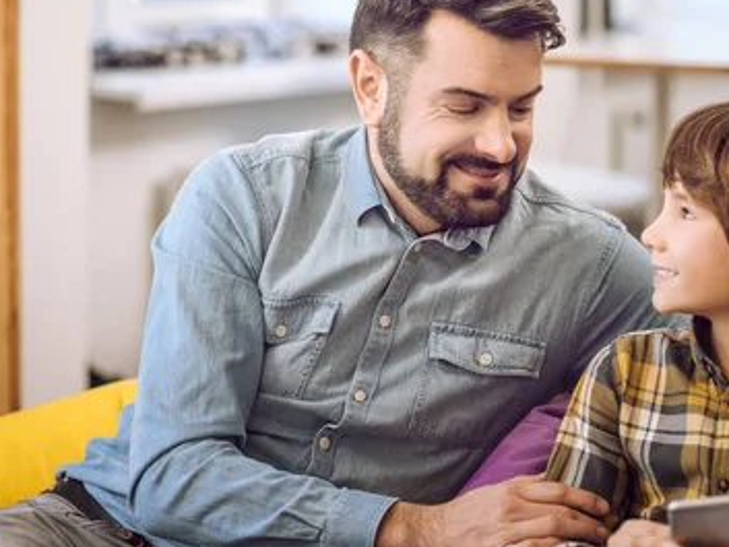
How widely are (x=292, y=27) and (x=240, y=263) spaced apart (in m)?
2.96

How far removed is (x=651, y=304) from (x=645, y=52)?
8.00 feet

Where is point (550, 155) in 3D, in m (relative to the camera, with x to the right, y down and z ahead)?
(0.57, -0.36, 5.77)

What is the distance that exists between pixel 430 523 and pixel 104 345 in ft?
8.35

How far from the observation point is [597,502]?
6.13 feet

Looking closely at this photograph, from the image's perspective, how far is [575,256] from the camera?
212 centimetres

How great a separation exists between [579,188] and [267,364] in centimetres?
249

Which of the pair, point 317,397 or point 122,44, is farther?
point 122,44

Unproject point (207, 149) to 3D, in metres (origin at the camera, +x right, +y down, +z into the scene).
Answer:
(-0.38, -0.30, 4.62)

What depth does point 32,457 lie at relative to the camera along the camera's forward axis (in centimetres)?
244

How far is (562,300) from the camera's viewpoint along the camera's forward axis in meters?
2.11

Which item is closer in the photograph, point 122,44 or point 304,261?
point 304,261

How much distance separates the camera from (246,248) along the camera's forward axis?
207 cm

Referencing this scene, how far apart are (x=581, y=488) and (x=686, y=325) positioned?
304 millimetres

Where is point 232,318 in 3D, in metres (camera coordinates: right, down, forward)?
(-0.14, 0.05, 2.02)

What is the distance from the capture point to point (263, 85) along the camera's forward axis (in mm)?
4564

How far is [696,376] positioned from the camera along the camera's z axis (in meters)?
1.90

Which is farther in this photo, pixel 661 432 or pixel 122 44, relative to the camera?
pixel 122 44

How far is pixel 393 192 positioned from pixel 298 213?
109mm

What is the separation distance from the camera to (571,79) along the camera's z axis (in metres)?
5.90

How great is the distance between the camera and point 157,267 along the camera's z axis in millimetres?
2100
